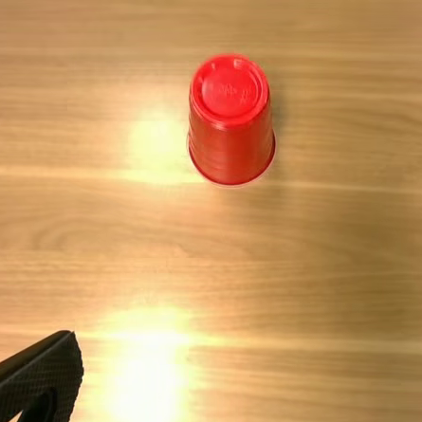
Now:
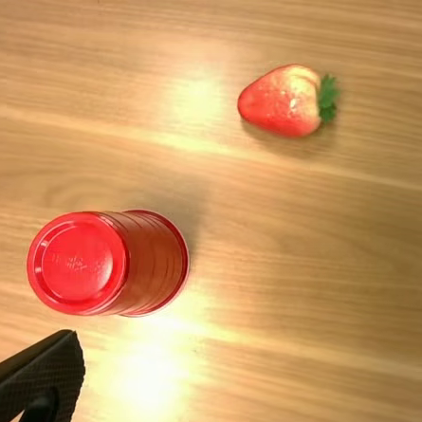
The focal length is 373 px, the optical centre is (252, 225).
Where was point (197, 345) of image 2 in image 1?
[189, 353]
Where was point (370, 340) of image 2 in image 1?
[339, 325]
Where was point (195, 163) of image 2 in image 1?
[166, 193]
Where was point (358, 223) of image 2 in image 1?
[314, 225]
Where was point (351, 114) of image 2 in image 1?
[294, 134]
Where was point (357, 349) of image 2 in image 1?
[330, 334]
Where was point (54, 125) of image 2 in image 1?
[34, 176]
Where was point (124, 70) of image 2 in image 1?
[92, 120]
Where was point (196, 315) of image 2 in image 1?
[184, 326]
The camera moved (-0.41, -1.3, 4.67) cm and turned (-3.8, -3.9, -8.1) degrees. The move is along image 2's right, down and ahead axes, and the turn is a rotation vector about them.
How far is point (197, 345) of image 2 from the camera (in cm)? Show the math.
Match in image 1: (189, 353)
Lens distortion: small
Without the rotation = (189, 353) rotated by (3.8, 3.9, 8.1) degrees = (201, 317)
Parallax in y = 317 - 345 = -28 px
Pixels from centre = 317 - 225 = 92 px
Depth = (focal length * move down - pixels from centre * move ahead) / parallax = (373 * (-1.3) - 92 * 4.67) / (-28) = (-484.9 - 429.64) / (-28) = -914.54 / (-28) = 32.7 cm
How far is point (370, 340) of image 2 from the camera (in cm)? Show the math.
Match in image 1: (339, 325)
Lens distortion: small
Without the rotation = (339, 325) rotated by (3.8, 3.9, 8.1) degrees = (351, 313)
Parallax in y = 313 - 340 = -27 px
Pixels from centre = 313 - 225 = 88 px
Depth = (focal length * move down - pixels from centre * move ahead) / parallax = (373 * (-1.3) - 88 * 4.67) / (-27) = (-484.9 - 410.96) / (-27) = -895.86 / (-27) = 33.2 cm
